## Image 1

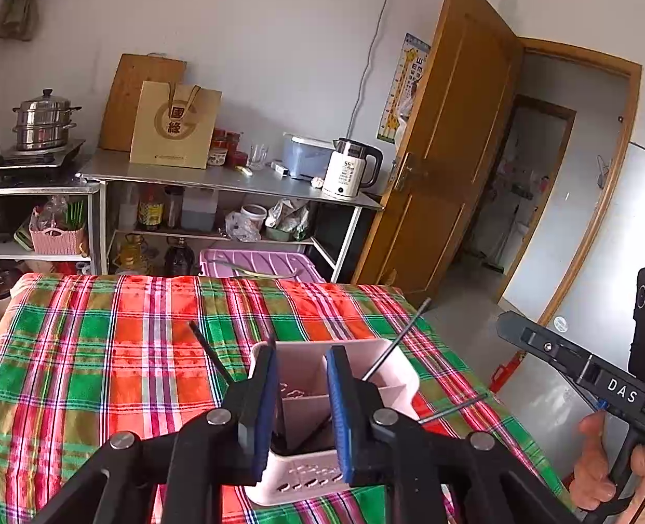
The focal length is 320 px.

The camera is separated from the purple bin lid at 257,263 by 1.45 meters.
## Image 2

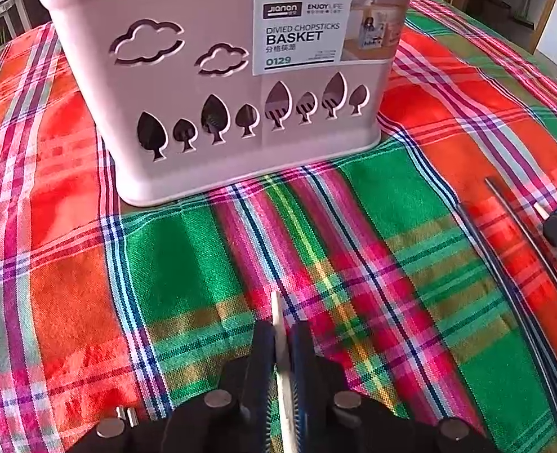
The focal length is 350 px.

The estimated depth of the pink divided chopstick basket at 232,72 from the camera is 0.12 meters.
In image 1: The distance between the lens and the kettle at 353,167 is 1.23 meters.
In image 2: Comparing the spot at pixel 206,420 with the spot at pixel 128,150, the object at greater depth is the spot at pixel 128,150.
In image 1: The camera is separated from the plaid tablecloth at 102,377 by 0.30 meters.
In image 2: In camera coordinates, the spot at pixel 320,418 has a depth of 0.07 meters.
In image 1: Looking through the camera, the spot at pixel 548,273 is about 2.35 meters away.
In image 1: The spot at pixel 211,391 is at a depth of 0.35 meters.
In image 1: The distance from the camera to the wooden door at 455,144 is 1.45 meters.
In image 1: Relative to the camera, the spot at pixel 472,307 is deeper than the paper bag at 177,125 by 1.53 meters.
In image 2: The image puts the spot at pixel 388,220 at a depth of 0.16 meters.
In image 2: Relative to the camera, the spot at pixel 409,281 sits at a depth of 0.14 meters.
